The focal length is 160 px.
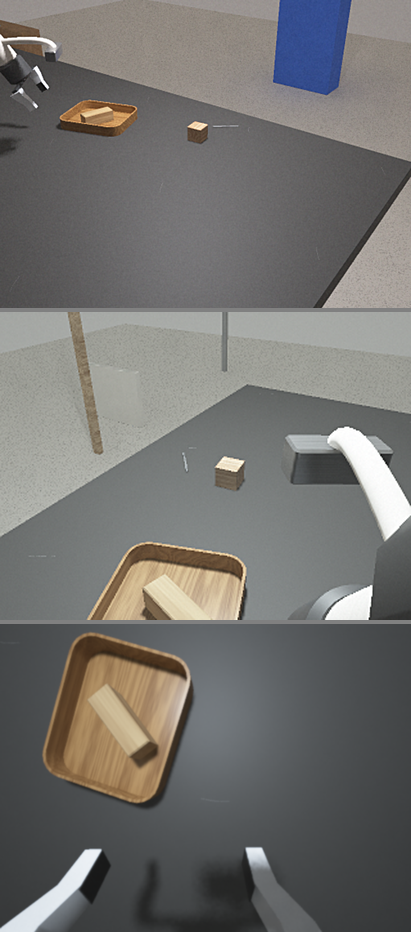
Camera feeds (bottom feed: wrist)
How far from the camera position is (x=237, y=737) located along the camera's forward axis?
0.194m

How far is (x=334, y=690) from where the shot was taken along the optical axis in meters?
0.185

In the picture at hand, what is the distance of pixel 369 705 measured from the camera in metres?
0.183

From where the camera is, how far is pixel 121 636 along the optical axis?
0.658 feet

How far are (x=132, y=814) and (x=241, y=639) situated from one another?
0.806ft

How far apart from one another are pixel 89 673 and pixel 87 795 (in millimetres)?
150

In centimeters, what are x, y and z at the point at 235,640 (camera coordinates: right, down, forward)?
(3.6, -15.9, 19.1)

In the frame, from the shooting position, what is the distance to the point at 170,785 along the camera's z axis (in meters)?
0.202

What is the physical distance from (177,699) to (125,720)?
0.214ft

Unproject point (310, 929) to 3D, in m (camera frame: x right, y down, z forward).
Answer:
(0.043, 0.062, 0.067)

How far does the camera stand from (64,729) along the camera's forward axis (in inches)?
7.83

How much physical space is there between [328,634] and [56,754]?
342mm

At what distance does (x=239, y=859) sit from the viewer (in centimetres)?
19.8

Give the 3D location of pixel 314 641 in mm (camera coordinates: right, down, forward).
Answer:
(122, -153, 185)

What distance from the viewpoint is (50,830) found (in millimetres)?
215

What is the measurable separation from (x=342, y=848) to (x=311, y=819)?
0.048m

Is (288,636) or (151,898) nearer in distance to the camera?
(288,636)

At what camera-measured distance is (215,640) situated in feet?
0.632

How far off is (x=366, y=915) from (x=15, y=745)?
1.568 ft
